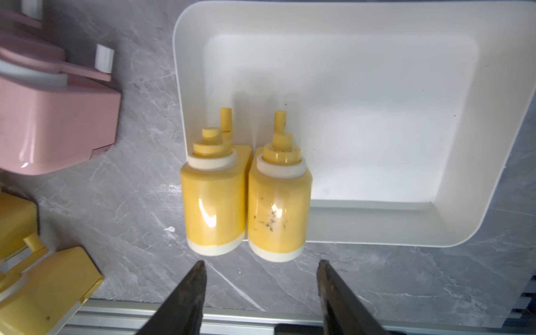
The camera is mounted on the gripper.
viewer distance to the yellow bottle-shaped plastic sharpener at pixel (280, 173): 4.8 in.
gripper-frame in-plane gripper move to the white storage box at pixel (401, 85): Right by 5.1 in, up by 2.8 in.
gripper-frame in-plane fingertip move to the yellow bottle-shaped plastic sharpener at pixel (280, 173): Right by 0.4 in, up by 1.1 in.
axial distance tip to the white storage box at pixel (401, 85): 5.0 in.
